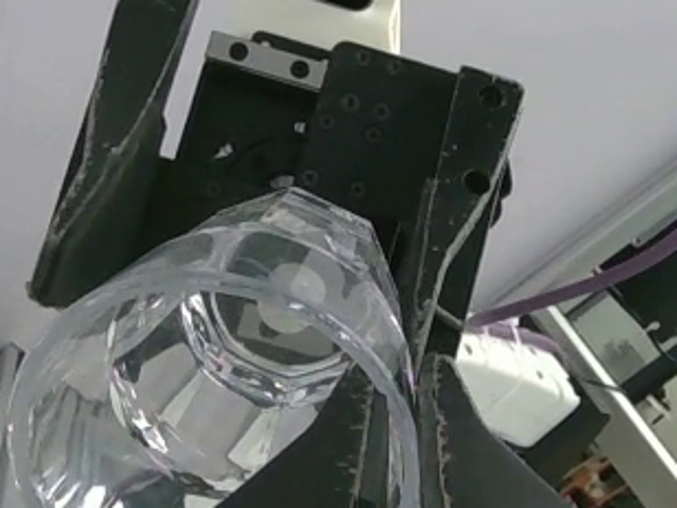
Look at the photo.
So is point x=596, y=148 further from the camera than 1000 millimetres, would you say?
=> no
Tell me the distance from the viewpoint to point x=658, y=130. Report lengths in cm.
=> 81.1 centimetres
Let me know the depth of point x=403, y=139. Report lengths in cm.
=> 26.7 centimetres
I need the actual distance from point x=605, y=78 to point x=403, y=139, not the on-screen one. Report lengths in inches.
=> 22.3 inches
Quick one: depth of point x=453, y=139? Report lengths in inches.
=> 9.9 inches
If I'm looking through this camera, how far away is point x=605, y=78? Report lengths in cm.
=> 77.1 centimetres
